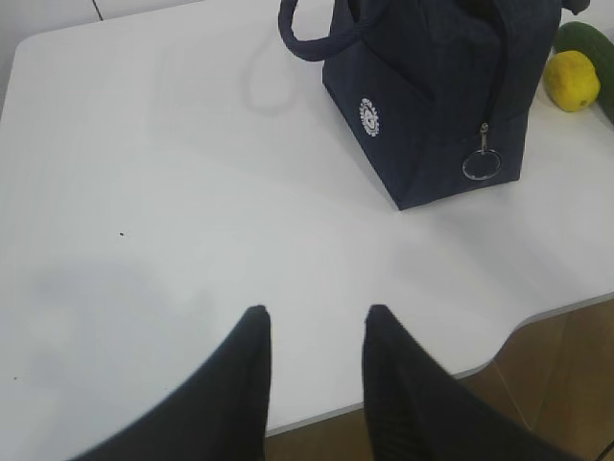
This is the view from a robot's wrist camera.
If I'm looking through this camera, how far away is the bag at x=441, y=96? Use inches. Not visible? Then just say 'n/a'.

13.4 inches

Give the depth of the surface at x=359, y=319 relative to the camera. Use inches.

14.8 inches

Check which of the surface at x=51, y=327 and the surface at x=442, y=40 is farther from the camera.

the surface at x=51, y=327

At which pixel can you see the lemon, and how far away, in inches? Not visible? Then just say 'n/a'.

x=573, y=79, 19.3 inches

